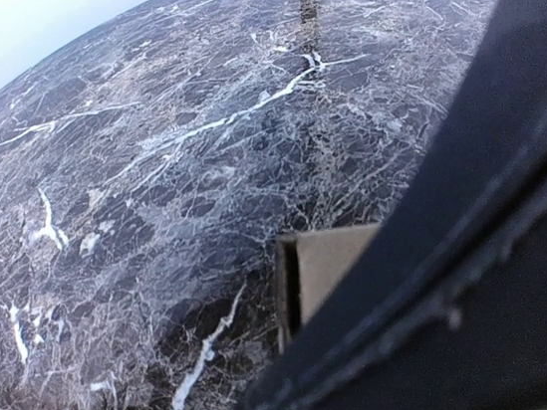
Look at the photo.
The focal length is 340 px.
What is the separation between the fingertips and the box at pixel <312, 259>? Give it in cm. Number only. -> 5
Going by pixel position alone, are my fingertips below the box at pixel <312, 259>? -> yes
